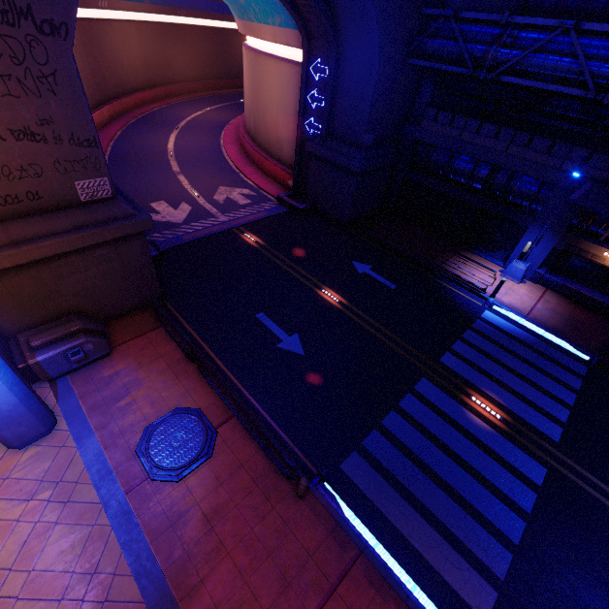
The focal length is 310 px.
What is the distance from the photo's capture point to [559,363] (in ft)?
44.0

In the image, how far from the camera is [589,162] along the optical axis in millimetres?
14093

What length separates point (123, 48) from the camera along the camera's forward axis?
3441 cm

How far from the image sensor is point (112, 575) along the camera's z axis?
687 cm

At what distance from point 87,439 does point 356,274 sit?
13.1 metres

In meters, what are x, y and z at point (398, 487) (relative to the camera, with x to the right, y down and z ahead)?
(2.73, 5.34, 9.02)

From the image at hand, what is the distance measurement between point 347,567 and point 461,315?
11.7 m

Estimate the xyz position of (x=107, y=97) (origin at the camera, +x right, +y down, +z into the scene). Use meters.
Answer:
(-20.48, -21.49, 32.43)

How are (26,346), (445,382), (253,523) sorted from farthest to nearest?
(445,382) → (26,346) → (253,523)

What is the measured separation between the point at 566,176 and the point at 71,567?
74.5 feet

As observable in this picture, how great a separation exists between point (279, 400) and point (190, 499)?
383cm

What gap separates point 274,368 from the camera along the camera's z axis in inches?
460

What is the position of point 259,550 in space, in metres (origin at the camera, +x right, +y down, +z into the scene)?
(-1.09, 5.95, 7.47)

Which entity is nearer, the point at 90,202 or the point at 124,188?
the point at 90,202

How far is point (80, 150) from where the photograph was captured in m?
9.11

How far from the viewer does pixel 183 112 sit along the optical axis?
38.4m

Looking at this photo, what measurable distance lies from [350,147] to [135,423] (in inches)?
683

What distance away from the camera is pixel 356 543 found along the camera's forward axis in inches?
306

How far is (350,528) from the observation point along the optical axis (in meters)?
7.98

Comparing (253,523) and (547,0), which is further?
(547,0)

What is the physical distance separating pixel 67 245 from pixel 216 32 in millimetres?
54009

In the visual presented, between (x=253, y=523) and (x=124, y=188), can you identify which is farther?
(x=124, y=188)

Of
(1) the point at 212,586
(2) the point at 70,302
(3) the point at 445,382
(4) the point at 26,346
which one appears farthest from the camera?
(3) the point at 445,382
